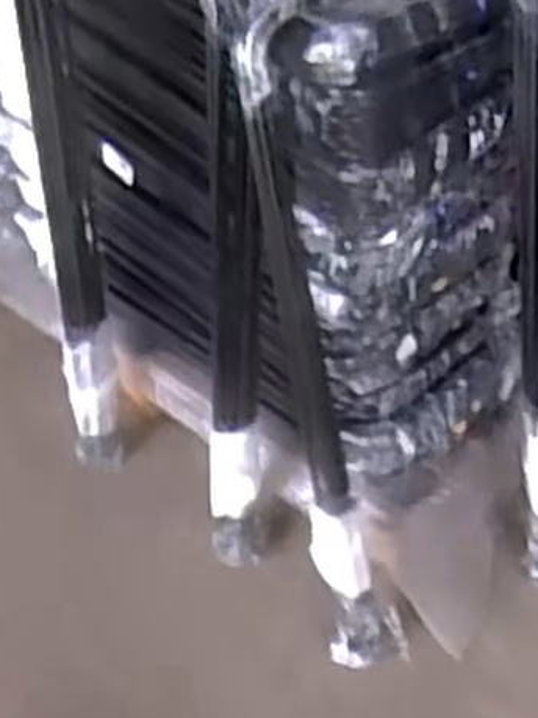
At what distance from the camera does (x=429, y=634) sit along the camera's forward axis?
1650 millimetres

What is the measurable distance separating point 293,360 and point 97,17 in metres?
0.489

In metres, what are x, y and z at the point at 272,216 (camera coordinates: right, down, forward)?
(0.005, -0.153, 1.344)

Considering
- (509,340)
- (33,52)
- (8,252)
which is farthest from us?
(8,252)

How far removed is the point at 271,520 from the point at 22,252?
611mm

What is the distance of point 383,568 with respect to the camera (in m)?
1.665

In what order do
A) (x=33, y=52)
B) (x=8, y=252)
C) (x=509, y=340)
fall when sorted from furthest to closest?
(x=8, y=252) → (x=509, y=340) → (x=33, y=52)

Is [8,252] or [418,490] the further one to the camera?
[8,252]

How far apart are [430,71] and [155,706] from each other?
887 millimetres

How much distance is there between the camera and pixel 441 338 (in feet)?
5.544

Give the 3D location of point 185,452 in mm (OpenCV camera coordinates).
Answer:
(-129, 147, 1892)

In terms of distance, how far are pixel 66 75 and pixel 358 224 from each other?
1.452 ft

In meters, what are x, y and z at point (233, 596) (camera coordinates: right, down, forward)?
(-0.050, 0.339, 1.714)

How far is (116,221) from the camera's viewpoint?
5.767 feet

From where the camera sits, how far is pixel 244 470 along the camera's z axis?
166.8 cm

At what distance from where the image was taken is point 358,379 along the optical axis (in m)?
1.592

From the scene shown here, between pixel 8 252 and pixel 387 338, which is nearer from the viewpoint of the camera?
pixel 387 338

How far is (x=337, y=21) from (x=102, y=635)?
881mm

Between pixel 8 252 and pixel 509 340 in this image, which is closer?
pixel 509 340

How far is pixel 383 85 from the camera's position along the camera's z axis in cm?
130.5

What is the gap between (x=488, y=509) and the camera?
1809 mm

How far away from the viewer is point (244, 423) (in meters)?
1.640

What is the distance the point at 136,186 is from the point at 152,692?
0.698 m
